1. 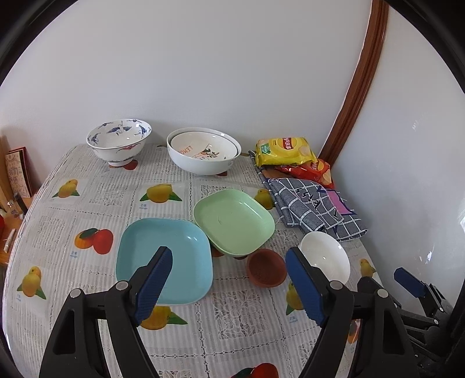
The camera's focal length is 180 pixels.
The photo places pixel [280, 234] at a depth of 36.8 cm.
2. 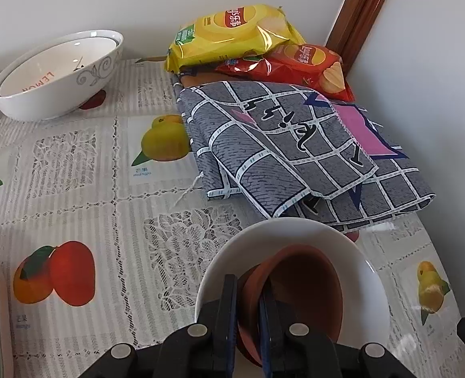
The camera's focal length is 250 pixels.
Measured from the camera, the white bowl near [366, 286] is 13.7 cm away.
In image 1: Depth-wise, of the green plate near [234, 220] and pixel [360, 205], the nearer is the green plate near [234, 220].
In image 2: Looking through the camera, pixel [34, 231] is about 16.4 cm away.
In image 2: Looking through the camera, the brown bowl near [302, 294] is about 13.0 cm away.
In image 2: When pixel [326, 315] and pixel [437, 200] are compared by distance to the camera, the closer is pixel [326, 315].
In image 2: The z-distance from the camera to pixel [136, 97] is 29.1 cm.
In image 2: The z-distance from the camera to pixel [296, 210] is 19.6 cm.
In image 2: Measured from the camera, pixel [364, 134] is 27.0 cm away.
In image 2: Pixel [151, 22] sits 34.1 cm from the camera.
